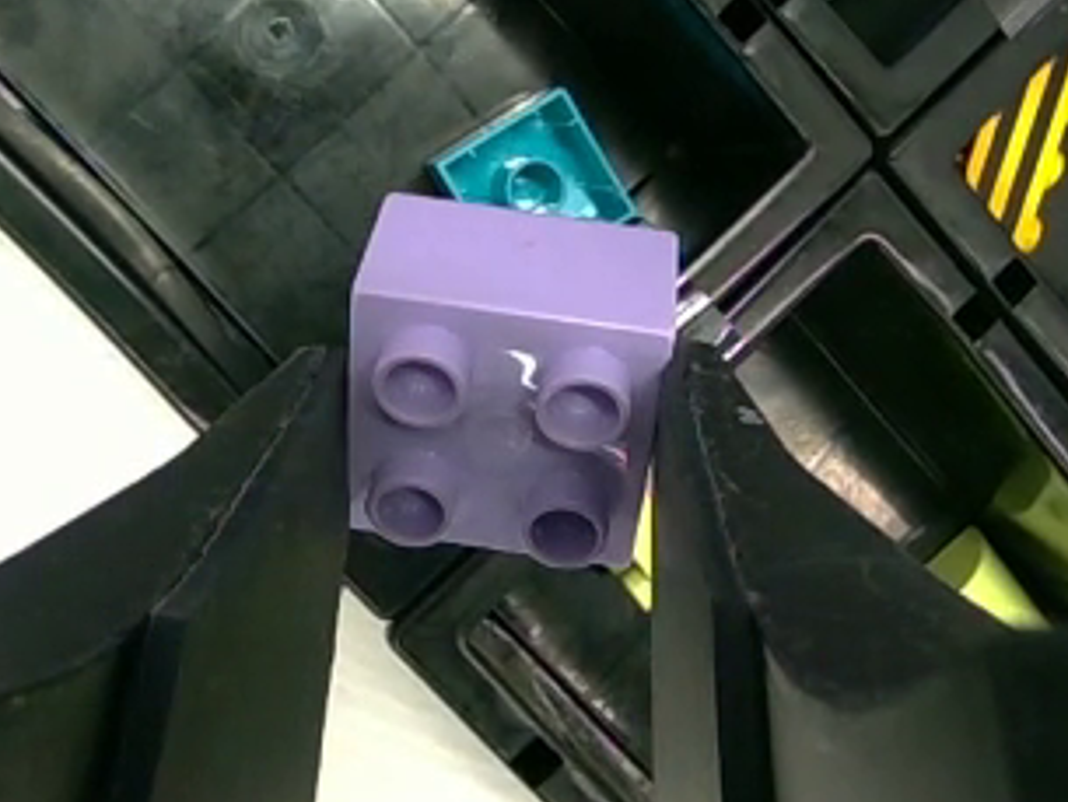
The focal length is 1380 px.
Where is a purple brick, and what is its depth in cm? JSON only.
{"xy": [516, 372], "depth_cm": 13.1}
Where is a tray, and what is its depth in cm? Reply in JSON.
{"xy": [828, 99], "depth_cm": 24.0}
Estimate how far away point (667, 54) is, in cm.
26.4
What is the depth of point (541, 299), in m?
0.130
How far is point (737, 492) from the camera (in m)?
0.101
